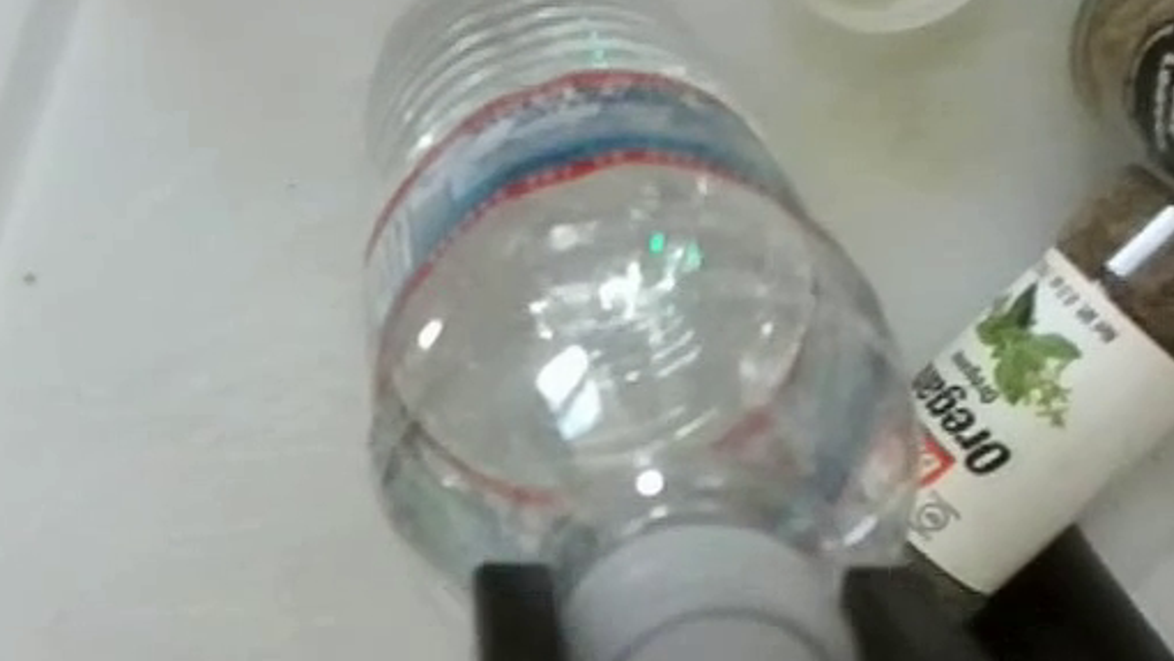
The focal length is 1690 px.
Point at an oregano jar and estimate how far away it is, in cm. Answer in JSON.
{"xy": [1085, 392], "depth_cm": 31.3}
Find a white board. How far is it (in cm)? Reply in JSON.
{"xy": [49, 590], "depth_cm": 38.1}
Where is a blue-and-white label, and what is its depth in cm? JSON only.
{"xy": [601, 141], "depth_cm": 19.8}
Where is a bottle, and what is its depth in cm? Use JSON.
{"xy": [613, 282], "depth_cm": 18.3}
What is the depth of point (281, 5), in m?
0.317
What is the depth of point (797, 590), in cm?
15.4
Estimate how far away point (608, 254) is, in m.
0.184
